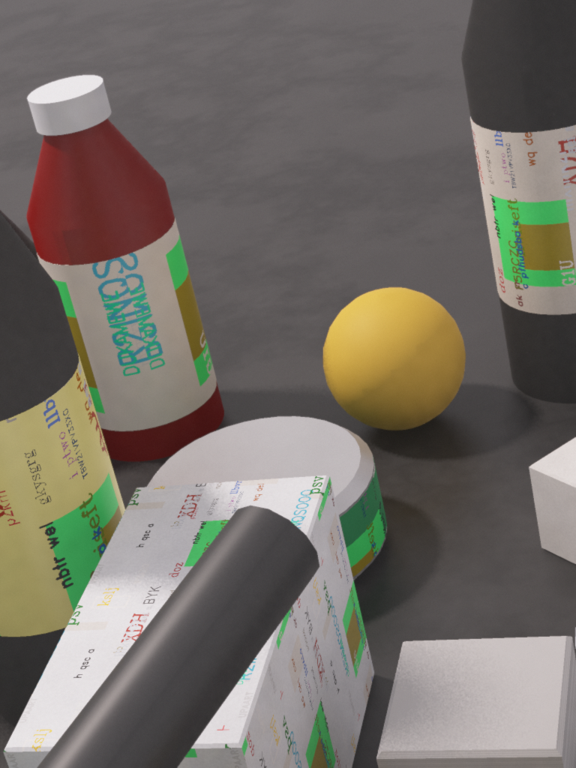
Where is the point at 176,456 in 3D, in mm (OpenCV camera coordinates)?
(-41, 27, 593)

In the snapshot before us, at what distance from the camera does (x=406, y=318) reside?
2.021ft

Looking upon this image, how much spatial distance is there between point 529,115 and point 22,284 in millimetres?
212

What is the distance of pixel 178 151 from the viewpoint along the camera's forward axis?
3.290 feet

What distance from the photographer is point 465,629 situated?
1.723ft

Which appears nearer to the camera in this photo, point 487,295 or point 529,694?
point 529,694

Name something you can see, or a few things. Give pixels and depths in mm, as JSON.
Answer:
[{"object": "bottle", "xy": [120, 276], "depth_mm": 628}]

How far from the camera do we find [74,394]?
0.48 m

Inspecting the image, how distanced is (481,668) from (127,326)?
256 millimetres

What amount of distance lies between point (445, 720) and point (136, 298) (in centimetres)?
26.8

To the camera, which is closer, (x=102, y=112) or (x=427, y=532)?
(x=427, y=532)

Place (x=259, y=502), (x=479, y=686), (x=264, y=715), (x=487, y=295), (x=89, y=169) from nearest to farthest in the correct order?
1. (x=264, y=715)
2. (x=479, y=686)
3. (x=259, y=502)
4. (x=89, y=169)
5. (x=487, y=295)

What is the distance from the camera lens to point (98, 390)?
0.66m

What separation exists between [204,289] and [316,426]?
0.764 feet

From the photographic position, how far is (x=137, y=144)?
3.387ft

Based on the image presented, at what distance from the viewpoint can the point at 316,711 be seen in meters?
0.45

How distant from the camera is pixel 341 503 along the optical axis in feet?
1.79

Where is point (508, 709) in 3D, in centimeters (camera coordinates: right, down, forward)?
(5.7, 8.4, 41.6)
